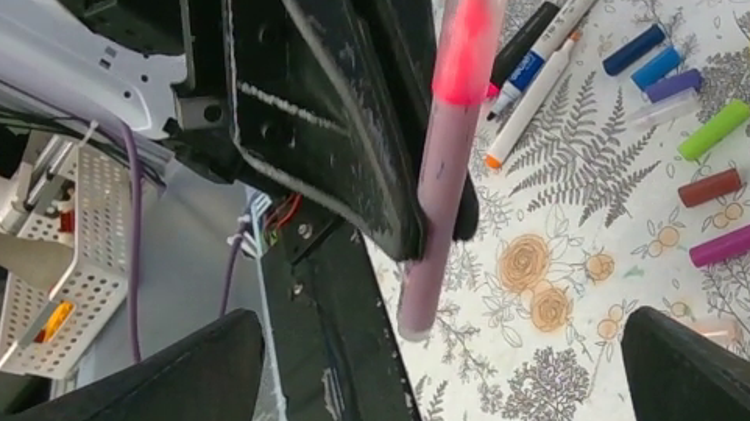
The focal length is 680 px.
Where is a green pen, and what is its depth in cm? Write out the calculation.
Pixel: (735, 111)
Edge pixels: (684, 157), (746, 102)
Apparent size = sqrt((746 - 684)^2 + (157 - 102)^2) = 83 px
True size: about 4.2 cm
Depth = focal length * true size / apparent size = 680 * 4.2 / 83 = 34.4 cm
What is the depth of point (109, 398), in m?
0.092
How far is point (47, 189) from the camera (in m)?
1.342
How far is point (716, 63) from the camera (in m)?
0.393
